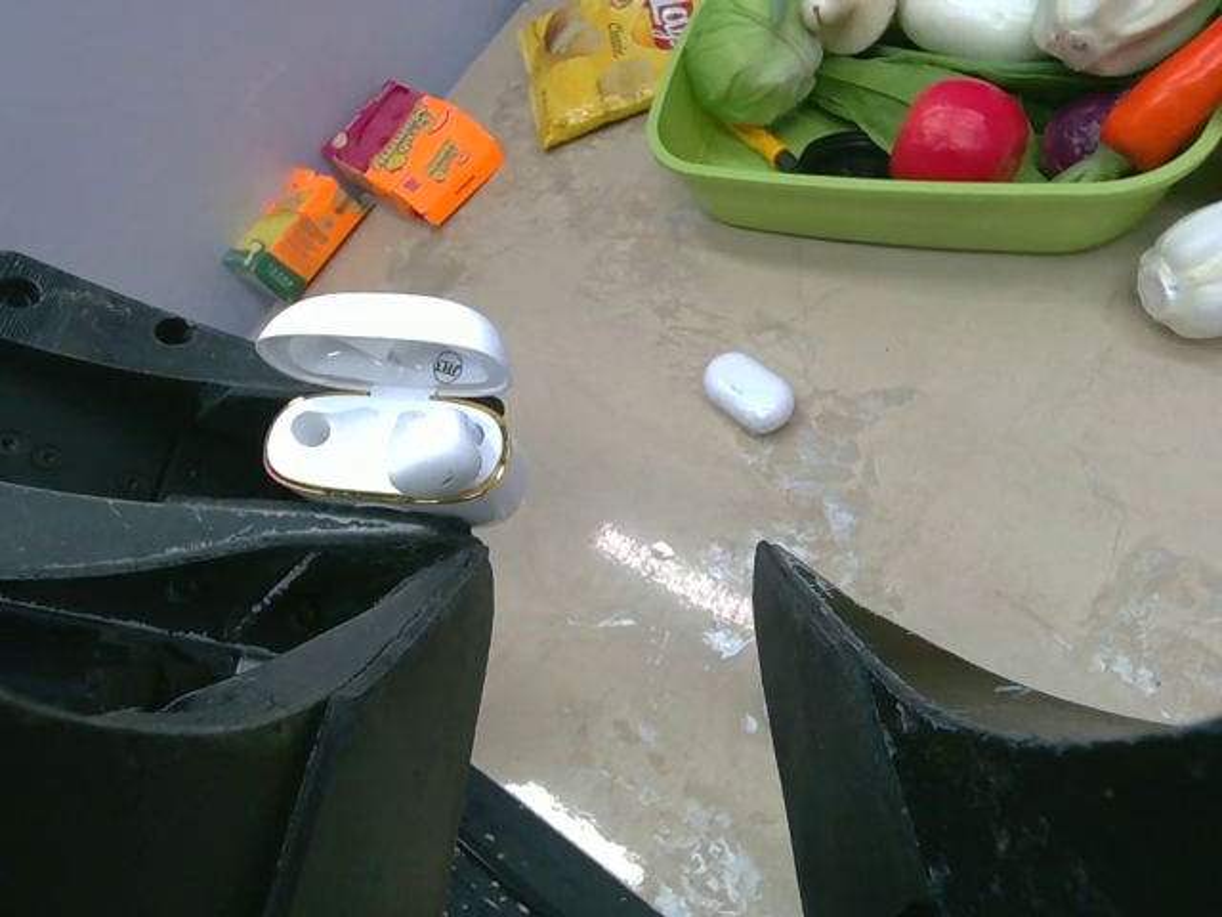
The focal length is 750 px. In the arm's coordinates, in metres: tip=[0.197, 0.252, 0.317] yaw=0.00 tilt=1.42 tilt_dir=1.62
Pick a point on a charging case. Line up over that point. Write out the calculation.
Charging case: at (388, 354)
Spot straight below the gripper: (805, 778)
Error right in the image ≈ -0.037 m
Error up in the image ≈ 0.036 m
Image right, in the arm's axes = (cos(yaw), sin(yaw)) = (cos(0.00), sin(0.00)) = (1.000, 0.000)
Image up, in the arm's axes = (-sin(yaw), cos(yaw)) = (0.000, 1.000)
Move = error right × image right + error up × image up = -0.037 × (1.000, 0.000) + 0.036 × (0.000, 1.000) = (-0.037, 0.036) m
Goal = tip + move = (0.197, 0.252) + (-0.037, 0.036) = (0.160, 0.288) m
Distance to move = √((-0.037)² + 0.036²) = 0.052 m
Lined up to begin with (within 0.02 m)? 0.052 ≥ 0.02, so no
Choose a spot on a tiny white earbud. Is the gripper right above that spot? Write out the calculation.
Tiny white earbud: at (434, 447)
Spot straight below the gripper: (805, 778)
Error right in the image ≈ -0.028 m
Error up in the image ≈ 0.017 m
Image right, in the arm's axes = (cos(yaw), sin(yaw)) = (cos(0.00), sin(0.00)) = (1.000, 0.000)
Image up, in the arm's axes = (-sin(yaw), cos(yaw)) = (0.000, 1.000)
Move = error right × image right + error up × image up = -0.028 × (1.000, 0.000) + 0.017 × (0.000, 1.000) = (-0.028, 0.017) m
Goal = tip + move = (0.197, 0.252) + (-0.028, 0.017) = (0.169, 0.269) m
Distance to move = √((-0.028)² + 0.017²) = 0.033 m
Lined up (within 0.02 m)? 0.033 ≥ 0.02, so no
